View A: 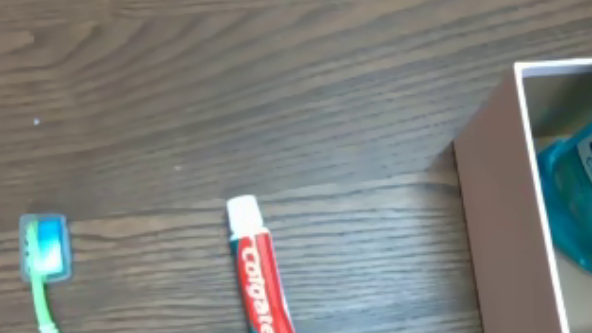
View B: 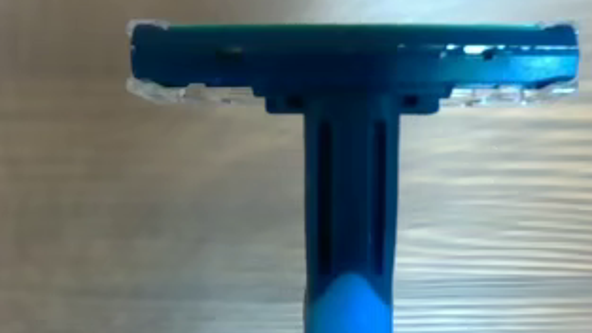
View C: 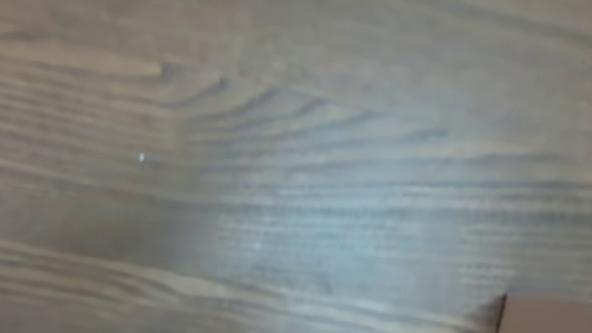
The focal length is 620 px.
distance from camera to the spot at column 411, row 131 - 0.396 metres.
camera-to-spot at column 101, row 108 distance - 0.375 metres.
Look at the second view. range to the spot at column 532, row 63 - 0.063 metres.
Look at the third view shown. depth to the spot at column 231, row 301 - 0.367 metres.
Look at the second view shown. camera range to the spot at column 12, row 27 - 0.190 metres.
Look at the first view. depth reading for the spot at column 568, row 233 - 0.302 metres.
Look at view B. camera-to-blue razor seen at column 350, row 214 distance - 0.069 metres.
